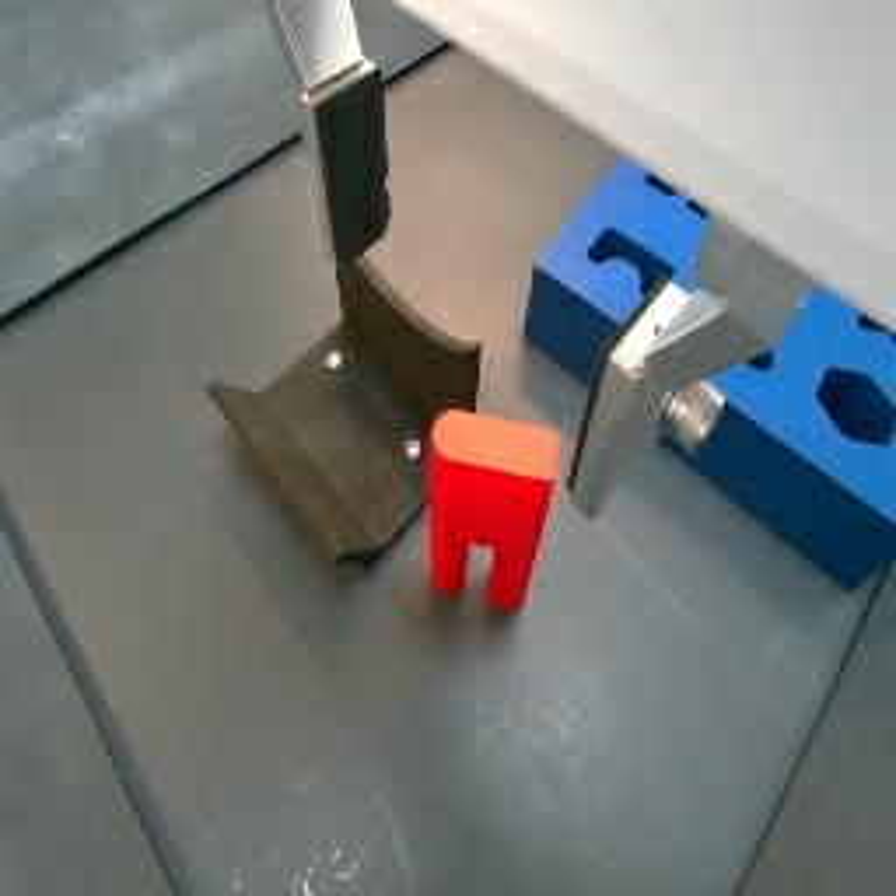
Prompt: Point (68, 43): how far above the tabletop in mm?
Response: 80 millimetres

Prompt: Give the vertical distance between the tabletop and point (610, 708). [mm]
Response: 0 millimetres

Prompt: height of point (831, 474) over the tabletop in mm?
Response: 50 millimetres

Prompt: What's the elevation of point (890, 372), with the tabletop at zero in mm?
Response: 50 millimetres

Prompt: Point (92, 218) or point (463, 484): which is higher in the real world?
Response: point (463, 484)

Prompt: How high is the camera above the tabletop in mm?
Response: 281 millimetres

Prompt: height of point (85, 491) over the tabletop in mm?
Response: 0 millimetres

